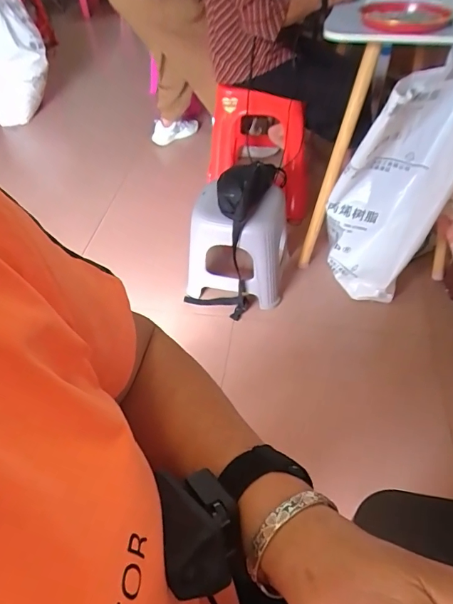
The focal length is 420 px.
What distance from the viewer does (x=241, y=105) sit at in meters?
1.419

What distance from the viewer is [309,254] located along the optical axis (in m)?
1.459

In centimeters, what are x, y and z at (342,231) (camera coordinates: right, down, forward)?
(38.2, -23.4, 140.0)

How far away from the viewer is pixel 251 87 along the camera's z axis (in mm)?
1292

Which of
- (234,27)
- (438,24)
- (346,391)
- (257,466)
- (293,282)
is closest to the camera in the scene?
(257,466)

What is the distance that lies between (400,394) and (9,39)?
2205mm

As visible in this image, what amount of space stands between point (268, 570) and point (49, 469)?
112 millimetres

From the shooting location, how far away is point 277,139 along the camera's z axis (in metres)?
1.626

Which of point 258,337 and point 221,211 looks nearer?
point 221,211

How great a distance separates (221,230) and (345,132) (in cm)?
46.1

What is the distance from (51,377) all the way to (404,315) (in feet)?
4.426

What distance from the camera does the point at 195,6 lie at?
130.4 cm

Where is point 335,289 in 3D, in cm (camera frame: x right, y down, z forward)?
(37.0, -4.2, 143.8)

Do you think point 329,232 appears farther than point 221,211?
Yes

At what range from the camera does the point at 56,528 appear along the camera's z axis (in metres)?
0.154

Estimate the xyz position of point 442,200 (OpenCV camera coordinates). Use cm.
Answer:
(54.9, -25.8, 107.9)

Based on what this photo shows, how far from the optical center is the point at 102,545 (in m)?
0.165

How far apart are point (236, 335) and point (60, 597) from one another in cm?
125.6

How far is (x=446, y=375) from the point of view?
1201 millimetres

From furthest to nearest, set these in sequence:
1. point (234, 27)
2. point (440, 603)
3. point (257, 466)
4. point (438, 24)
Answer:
point (234, 27), point (438, 24), point (257, 466), point (440, 603)

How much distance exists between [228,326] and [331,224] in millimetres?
484

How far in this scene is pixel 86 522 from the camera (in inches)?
6.49

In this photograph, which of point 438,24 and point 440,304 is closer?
point 438,24
